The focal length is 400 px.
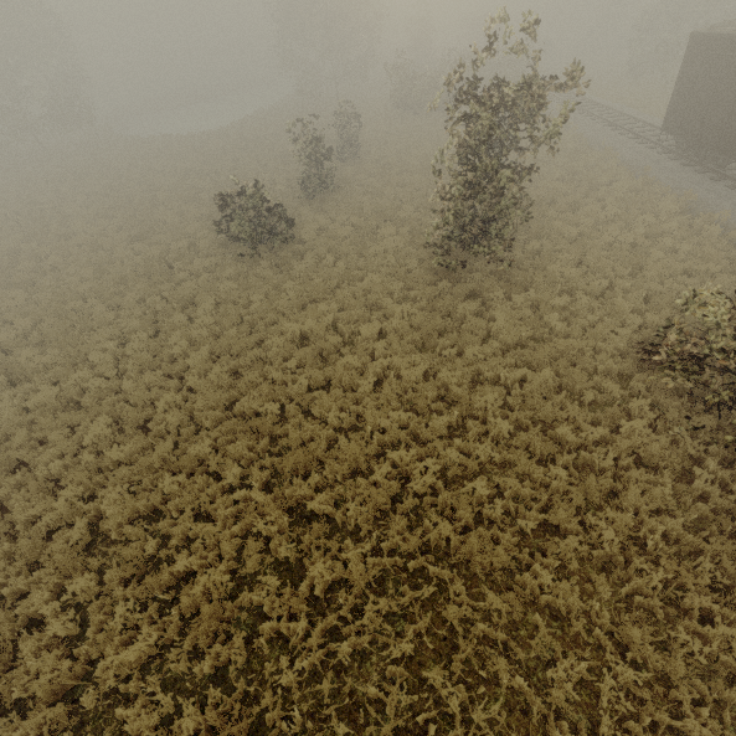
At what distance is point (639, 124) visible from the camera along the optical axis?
23.5m

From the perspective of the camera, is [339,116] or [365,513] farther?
[339,116]

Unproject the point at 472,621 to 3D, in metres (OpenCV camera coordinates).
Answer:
(1.71, 4.13, 6.49)

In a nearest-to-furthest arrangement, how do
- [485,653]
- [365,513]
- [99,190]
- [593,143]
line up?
1. [485,653]
2. [365,513]
3. [593,143]
4. [99,190]

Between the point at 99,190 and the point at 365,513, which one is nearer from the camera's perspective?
the point at 365,513

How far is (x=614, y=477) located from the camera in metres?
8.01

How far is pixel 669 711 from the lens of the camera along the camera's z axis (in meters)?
5.42

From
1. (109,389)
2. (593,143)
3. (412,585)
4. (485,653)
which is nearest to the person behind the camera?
(485,653)

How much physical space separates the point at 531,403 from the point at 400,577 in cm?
477

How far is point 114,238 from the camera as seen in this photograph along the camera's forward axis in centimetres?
2026

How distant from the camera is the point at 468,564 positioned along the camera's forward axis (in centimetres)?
717

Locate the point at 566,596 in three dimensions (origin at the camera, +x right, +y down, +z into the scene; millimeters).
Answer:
(3245, 3716, 6438)

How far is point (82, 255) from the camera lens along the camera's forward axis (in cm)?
1922

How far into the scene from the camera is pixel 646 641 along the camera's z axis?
5.78 metres

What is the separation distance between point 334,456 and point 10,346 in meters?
12.7

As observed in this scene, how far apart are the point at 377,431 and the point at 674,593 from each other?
610 centimetres

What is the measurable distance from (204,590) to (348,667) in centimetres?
287

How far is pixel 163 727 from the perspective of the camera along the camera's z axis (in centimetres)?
608

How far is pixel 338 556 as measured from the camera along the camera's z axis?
7.44m

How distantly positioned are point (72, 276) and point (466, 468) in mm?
18873

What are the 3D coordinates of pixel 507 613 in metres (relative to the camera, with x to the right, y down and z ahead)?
(2.30, 4.04, 6.53)

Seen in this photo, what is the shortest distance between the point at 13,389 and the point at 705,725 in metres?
17.1

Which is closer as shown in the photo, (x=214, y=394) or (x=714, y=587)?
(x=714, y=587)
